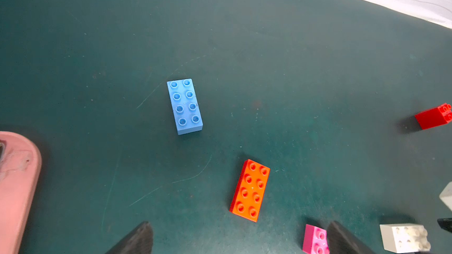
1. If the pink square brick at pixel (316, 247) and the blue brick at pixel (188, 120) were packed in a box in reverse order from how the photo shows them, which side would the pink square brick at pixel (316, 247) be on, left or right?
left
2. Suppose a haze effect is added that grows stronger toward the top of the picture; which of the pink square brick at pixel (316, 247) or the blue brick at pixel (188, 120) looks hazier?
the blue brick
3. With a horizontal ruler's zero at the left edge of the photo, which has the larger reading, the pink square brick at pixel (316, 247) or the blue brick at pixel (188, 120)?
the pink square brick
